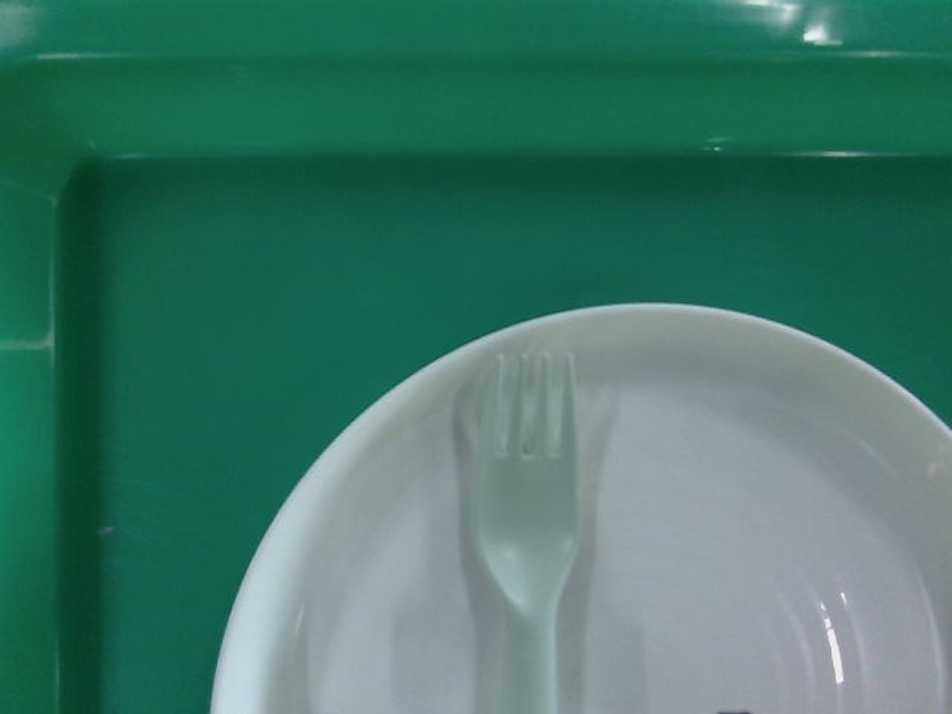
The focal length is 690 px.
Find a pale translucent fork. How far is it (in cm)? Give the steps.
Location: (524, 506)
Edge pixels: (470, 534), (580, 534)
Span in pixels = 580 - 470 = 110 px
Real span: about 2.6 cm
Distance from the camera = focal length * real span / span in pixels = 690 * 2.6 / 110 = 16.3 cm
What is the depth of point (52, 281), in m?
0.163
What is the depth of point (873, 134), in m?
0.164
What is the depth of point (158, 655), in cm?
16.4
